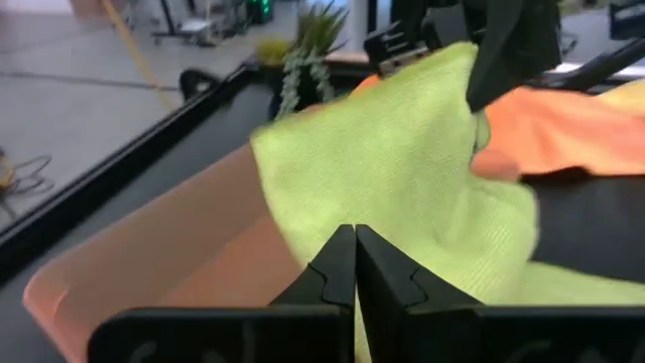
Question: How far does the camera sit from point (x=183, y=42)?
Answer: 3.93 m.

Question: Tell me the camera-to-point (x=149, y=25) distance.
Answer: 4.25 m.

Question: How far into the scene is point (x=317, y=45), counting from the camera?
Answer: 0.45 m.

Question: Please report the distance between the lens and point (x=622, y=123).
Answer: 0.35 m.

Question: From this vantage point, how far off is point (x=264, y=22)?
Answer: 4.47 m.

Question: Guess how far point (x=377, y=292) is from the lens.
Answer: 0.08 m.

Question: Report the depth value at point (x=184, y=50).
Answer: 3.68 m.

